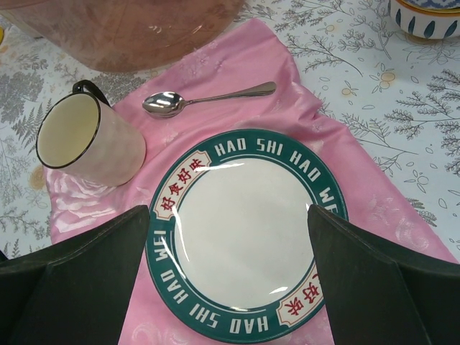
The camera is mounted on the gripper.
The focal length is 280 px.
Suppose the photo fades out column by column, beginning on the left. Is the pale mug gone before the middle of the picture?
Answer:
yes
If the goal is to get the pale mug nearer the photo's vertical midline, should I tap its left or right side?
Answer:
left
